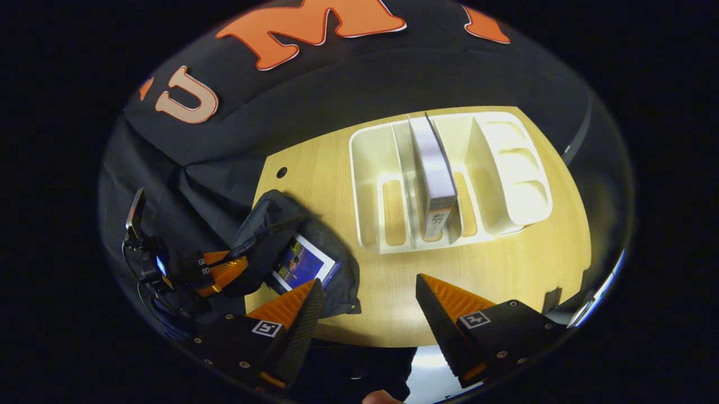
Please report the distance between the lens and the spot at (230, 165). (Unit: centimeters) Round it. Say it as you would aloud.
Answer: Seventy-one centimetres
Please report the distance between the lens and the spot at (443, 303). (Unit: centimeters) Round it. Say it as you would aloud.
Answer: Nine centimetres
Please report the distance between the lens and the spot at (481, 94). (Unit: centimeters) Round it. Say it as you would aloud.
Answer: Thirty-six centimetres
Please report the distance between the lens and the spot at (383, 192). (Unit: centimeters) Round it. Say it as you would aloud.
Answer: Forty-four centimetres
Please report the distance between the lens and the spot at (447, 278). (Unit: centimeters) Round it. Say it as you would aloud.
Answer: Thirty-one centimetres
